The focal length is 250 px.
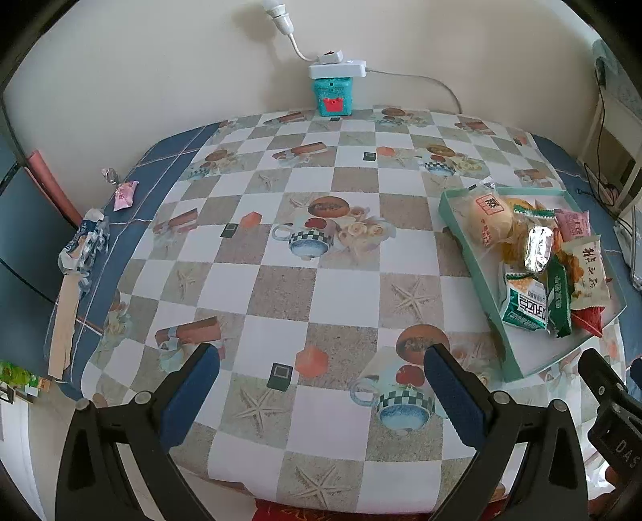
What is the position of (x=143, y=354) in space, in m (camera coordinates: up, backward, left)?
(-0.097, -0.233, 0.215)

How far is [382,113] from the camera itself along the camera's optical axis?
1.458 ft

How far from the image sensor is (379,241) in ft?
0.890

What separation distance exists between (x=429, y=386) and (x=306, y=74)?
24.25 inches

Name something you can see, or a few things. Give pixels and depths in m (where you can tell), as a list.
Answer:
- crumpled blue-and-white wrapper [84,249]
- shallow mint-green tray [474,261]: 0.216 m
- teal box [332,96]: 0.409 m
- wrapped bun [488,221]: 0.209 m
- small pink packet [125,195]: 0.387 m

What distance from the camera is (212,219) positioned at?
1.080 feet

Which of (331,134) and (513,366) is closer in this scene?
(513,366)

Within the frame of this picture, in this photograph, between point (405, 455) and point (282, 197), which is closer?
point (405, 455)

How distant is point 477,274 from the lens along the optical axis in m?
0.212

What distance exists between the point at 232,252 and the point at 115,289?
0.725ft

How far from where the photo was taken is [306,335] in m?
0.227

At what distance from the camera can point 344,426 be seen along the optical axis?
0.180 metres

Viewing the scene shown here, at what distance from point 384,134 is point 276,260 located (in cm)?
31.6

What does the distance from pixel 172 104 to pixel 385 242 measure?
0.698 meters

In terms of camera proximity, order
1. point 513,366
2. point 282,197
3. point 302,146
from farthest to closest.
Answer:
point 302,146
point 282,197
point 513,366

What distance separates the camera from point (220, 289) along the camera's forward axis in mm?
266

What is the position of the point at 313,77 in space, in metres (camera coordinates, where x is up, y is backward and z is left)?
(0.409, -0.389, 0.012)

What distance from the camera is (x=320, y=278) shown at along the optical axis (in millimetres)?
257
